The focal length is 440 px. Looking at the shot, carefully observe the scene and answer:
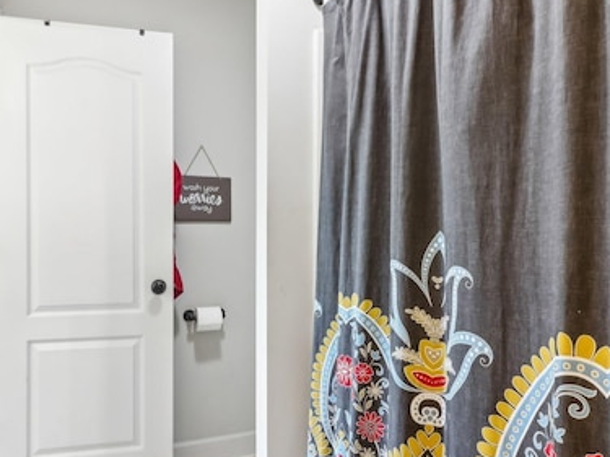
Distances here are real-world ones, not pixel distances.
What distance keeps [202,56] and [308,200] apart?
52.3 inches

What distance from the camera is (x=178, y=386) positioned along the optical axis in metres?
2.35

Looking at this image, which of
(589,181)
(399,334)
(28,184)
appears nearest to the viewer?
(589,181)

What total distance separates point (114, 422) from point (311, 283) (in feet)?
3.98

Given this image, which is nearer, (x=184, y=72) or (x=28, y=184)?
(x=28, y=184)

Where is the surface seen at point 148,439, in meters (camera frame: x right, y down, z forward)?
(-0.75, 1.01, 2.05)

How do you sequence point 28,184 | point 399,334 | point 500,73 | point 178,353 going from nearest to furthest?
point 500,73
point 399,334
point 28,184
point 178,353

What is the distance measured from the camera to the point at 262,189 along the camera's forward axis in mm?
1610

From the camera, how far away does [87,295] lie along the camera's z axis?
201cm

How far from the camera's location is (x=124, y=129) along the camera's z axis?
209cm

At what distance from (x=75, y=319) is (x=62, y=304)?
0.29ft

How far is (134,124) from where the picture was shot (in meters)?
2.11

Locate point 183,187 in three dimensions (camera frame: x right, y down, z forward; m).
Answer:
(-0.66, -0.21, 2.38)

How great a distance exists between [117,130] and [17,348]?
3.53 ft

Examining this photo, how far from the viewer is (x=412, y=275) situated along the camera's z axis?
1.12 m

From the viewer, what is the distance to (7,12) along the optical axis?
213 centimetres

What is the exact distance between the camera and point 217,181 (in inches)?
96.6

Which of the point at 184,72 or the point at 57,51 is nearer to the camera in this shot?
the point at 57,51

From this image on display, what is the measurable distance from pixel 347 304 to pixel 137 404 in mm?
1316

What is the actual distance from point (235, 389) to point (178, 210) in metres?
1.06

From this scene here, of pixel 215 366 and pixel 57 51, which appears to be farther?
pixel 215 366

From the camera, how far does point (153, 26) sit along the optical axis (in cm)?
238

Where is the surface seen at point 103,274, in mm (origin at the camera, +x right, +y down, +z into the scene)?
(-942, 216, 2037)
